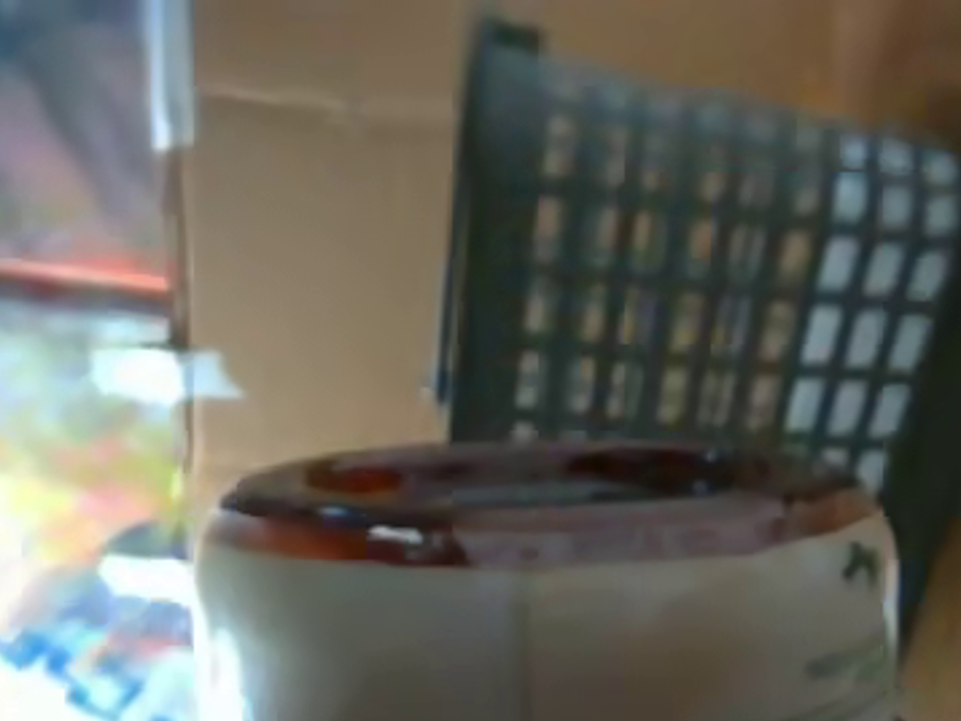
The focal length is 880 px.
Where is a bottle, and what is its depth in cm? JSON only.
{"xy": [539, 703], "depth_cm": 6.1}
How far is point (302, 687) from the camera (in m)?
0.065
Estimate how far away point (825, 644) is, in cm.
6.8
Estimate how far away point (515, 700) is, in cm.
6.1
